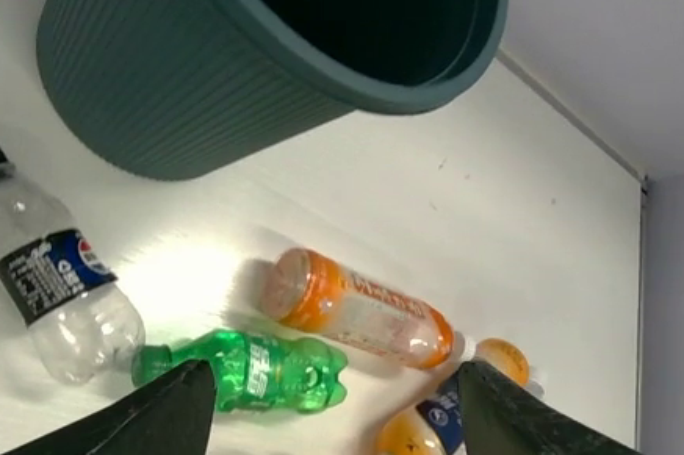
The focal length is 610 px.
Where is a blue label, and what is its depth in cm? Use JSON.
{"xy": [57, 268], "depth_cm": 35.2}
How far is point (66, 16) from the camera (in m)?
0.343
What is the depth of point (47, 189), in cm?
40.6
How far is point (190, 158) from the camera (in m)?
0.405
